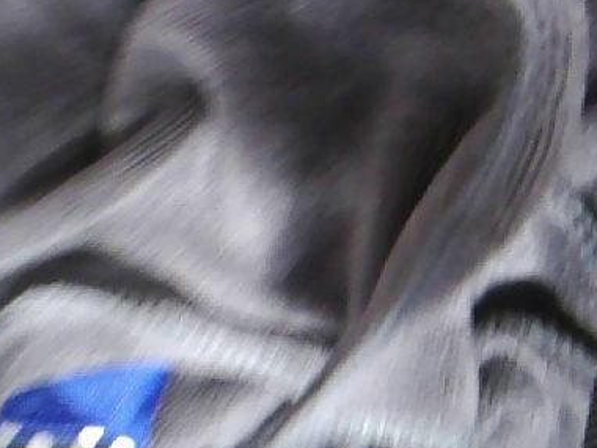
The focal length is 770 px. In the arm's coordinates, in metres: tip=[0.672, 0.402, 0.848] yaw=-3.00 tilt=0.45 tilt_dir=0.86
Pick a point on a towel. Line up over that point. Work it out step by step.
Towel: at (303, 151)
Where the gripper would land: (382, 190)
Offset right in the image ≈ -0.018 m
Offset up in the image ≈ 0.007 m
Image right, in the arm's axes = (cos(yaw), sin(yaw)) = (cos(-3.00), sin(-3.00)) = (-0.990, -0.141)
Image up, in the arm's axes = (-sin(yaw), cos(yaw)) = (0.141, -0.990)
Move = offset right × image right + offset up × image up = -0.018 × (-0.990, -0.141) + 0.007 × (0.141, -0.990) = (0.019, -0.004) m
Target = tip + move = (0.672, 0.402) + (0.019, -0.004) = (0.691, 0.398) m
Length of the move = √(0.019² + (-0.004)²) = 0.019 m
Already lined up (within 0.02 m)? 0.019 < 0.02, so yes
